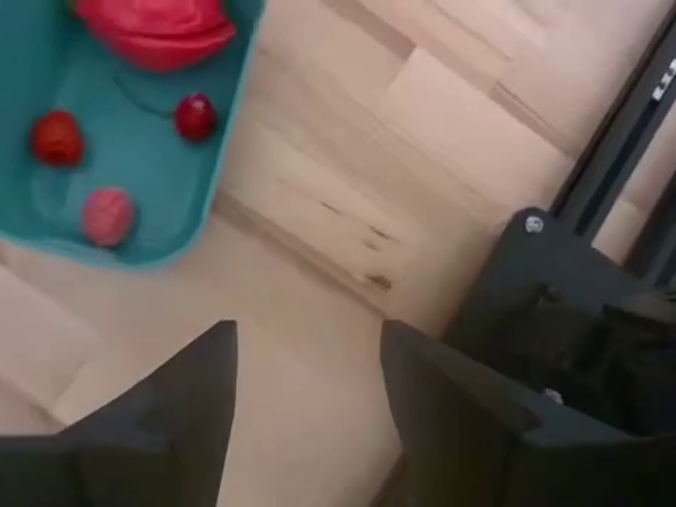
### What forward distance along the approach axis separates the fingertips from the red strawberry at 58,142? Answer in a sentence.
That'd be 12.8 centimeters.

### What is the remaining forward travel for the fingers to reach the cherry at 196,111? Tell me briefly.
Something like 14.2 centimeters.

### In end-effector terms, how much left/right and up/down until the tool tip points at the cherry at 196,111? Answer in a sentence.
Adjust 4.9 centimeters to the left and 4.3 centimeters up.

